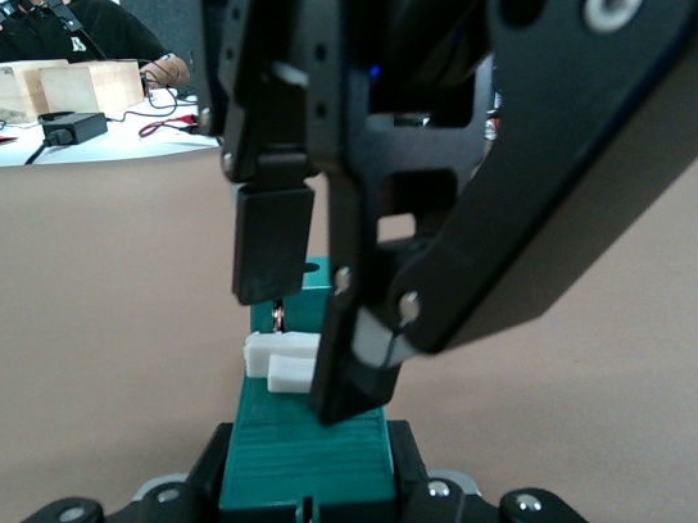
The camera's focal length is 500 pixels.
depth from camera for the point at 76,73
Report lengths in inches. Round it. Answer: approximately 35 in
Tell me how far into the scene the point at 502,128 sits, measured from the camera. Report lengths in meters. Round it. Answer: approximately 0.07 m
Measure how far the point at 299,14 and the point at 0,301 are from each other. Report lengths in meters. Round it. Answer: approximately 0.26 m
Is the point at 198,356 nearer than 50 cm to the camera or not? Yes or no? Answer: yes
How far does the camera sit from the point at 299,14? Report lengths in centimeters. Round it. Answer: approximately 10 cm
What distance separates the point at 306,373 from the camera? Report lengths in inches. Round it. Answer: approximately 5 in
